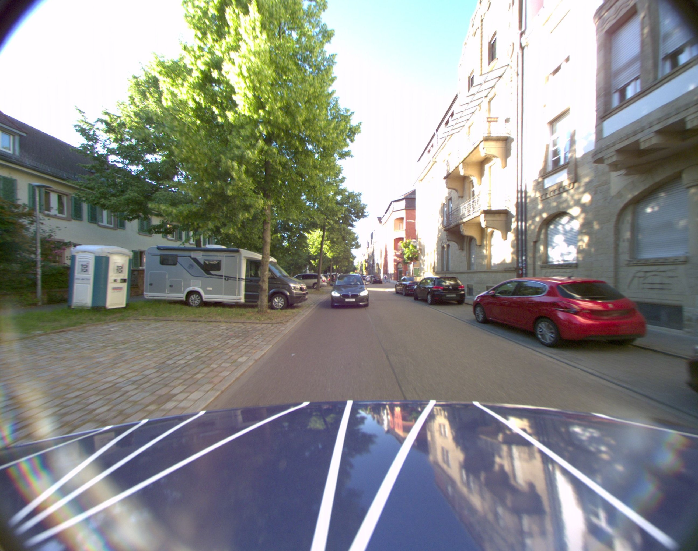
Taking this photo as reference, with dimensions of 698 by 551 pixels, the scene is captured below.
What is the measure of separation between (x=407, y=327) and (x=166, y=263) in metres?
10.3

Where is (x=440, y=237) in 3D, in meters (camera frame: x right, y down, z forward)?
(7.56, -3.42, 20.47)

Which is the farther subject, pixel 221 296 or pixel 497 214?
pixel 497 214

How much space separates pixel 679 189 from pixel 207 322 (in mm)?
13096

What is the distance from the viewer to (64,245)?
13.8 metres

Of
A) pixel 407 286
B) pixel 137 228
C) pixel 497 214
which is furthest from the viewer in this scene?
pixel 137 228

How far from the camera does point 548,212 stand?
9.61m

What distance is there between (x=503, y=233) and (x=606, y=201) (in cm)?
452

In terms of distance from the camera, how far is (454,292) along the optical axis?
11.8 m

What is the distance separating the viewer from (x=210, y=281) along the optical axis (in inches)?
407

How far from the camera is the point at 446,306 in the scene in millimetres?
12762

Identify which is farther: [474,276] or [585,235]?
[474,276]

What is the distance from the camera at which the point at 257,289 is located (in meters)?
8.66

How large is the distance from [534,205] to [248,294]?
12609 mm

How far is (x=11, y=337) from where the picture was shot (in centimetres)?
573

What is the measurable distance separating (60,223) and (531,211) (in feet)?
79.2

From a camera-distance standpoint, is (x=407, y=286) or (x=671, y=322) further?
(x=407, y=286)

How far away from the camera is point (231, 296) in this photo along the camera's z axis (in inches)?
406

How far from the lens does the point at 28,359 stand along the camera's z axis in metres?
4.57

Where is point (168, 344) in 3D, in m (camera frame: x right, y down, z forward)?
(-4.21, 1.53, 5.68)

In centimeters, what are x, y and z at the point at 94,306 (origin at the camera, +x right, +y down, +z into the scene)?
(-838, 92, 804)

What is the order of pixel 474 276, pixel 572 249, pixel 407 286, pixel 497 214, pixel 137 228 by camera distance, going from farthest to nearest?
pixel 137 228
pixel 407 286
pixel 474 276
pixel 497 214
pixel 572 249

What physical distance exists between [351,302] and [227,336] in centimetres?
552
